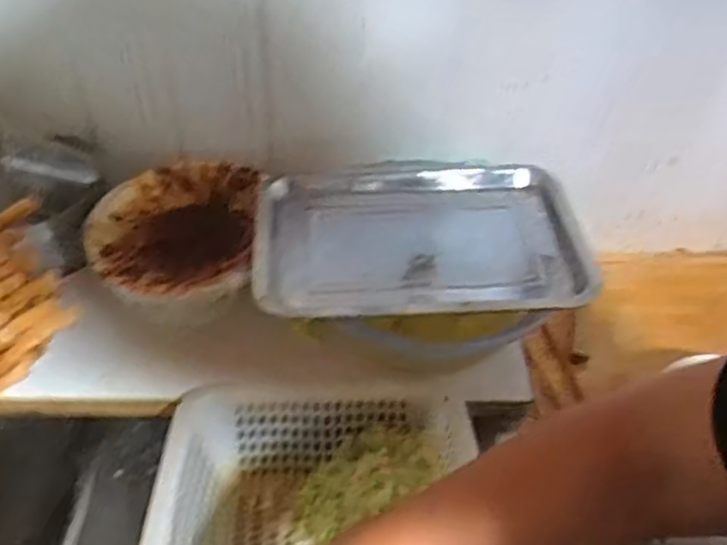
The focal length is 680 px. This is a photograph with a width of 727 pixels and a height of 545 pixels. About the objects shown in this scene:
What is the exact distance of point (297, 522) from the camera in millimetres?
589

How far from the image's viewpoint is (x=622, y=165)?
843 mm

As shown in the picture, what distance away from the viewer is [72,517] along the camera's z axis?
2.563 feet

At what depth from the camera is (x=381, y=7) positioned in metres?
0.71

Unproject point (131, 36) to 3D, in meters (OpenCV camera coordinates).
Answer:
(-0.247, -0.251, 0.748)

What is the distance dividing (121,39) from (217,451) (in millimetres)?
452

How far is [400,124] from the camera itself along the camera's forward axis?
2.767 feet

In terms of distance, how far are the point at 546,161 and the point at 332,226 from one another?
32.8 cm

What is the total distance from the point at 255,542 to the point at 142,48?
1.720 feet

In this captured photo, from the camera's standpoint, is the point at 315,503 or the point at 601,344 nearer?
the point at 315,503

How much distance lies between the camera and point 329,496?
1.943 feet

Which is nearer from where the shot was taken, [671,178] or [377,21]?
[377,21]

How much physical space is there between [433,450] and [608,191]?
446 millimetres

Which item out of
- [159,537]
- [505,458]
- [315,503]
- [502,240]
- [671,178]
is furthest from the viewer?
[671,178]

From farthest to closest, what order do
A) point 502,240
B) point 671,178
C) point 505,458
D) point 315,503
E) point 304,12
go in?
point 671,178 → point 304,12 → point 502,240 → point 315,503 → point 505,458

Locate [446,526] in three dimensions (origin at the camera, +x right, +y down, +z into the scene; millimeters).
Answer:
(49, 148, 390)

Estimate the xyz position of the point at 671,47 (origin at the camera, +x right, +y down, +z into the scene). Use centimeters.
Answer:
(33.5, -24.4, 75.3)

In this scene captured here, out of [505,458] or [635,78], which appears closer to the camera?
[505,458]

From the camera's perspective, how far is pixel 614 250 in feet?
2.92

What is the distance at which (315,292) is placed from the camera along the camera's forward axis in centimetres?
60.4

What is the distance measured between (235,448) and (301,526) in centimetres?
10.0

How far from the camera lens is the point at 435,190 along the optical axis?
70.7 centimetres

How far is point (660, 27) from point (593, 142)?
0.15m
